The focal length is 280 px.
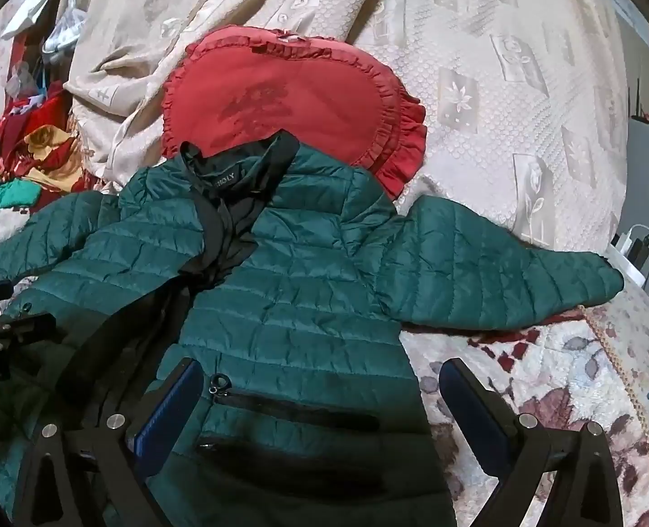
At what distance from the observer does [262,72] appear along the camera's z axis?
328 mm

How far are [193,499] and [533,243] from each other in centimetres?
53.0

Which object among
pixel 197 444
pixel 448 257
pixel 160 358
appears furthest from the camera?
pixel 448 257

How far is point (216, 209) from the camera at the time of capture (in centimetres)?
37.7

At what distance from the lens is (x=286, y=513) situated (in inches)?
4.30

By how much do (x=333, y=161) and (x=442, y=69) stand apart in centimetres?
32.2

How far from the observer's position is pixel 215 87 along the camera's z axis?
327 mm

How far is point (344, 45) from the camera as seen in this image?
0.34 metres

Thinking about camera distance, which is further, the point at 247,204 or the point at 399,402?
the point at 247,204

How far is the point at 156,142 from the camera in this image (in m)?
0.41

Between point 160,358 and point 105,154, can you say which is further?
point 105,154

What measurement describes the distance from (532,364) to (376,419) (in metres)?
0.25

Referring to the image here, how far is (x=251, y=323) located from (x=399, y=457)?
0.17 m

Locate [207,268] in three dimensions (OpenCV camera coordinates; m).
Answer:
(-0.141, 0.005, 0.316)

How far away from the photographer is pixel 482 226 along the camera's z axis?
0.34 meters

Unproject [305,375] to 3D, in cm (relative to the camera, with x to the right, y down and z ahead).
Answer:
(-1.4, 8.4, 19.8)

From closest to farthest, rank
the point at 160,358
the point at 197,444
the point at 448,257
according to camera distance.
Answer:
the point at 197,444 → the point at 160,358 → the point at 448,257

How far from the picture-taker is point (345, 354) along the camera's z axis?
0.737 ft

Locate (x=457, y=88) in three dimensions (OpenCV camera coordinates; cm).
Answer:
(25.3, -33.4, 40.8)

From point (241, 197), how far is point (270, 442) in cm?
31.5

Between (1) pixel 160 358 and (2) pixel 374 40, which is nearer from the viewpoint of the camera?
(1) pixel 160 358

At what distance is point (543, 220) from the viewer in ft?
1.21

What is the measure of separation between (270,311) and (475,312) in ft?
0.77
